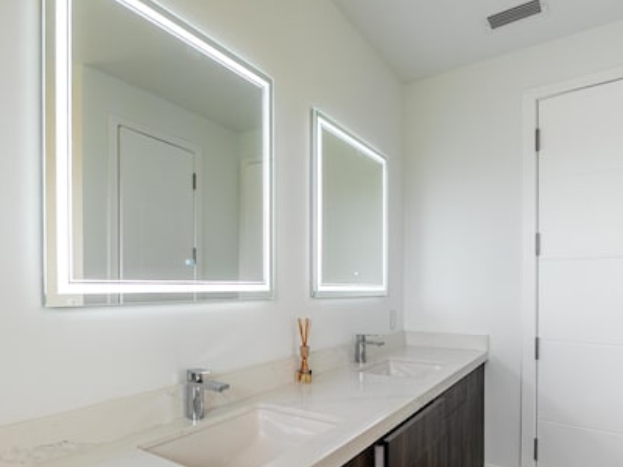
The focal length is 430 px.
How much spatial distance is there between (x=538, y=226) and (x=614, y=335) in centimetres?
69

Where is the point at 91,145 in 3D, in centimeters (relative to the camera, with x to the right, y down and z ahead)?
(-56, -22, 109)

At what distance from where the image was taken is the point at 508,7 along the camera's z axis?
234 cm

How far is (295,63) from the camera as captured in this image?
6.34ft

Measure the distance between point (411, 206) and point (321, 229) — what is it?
1.18m

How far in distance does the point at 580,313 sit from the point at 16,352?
8.61 ft

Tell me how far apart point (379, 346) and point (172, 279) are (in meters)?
1.54

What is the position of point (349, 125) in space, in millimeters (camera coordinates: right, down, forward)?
(195, -568, 2379)

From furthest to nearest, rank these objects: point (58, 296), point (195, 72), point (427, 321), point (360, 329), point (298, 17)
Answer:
point (427, 321) > point (360, 329) > point (298, 17) > point (195, 72) > point (58, 296)

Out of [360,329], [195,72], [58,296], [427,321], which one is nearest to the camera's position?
[58,296]

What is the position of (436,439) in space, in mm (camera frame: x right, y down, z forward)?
(511, 850, 1741)

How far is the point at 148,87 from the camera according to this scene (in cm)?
129

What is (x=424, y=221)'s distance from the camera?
296 centimetres

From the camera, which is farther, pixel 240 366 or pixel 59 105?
pixel 240 366

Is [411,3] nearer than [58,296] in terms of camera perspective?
No

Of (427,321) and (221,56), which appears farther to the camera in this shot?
(427,321)

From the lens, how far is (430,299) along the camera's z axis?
287 cm

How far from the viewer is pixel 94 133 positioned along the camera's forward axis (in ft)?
3.61

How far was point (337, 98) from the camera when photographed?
88.6 inches

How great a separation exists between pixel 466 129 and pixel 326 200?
1.30 meters

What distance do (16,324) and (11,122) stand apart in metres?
0.44

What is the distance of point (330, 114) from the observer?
2188 mm

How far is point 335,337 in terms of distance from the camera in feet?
6.87
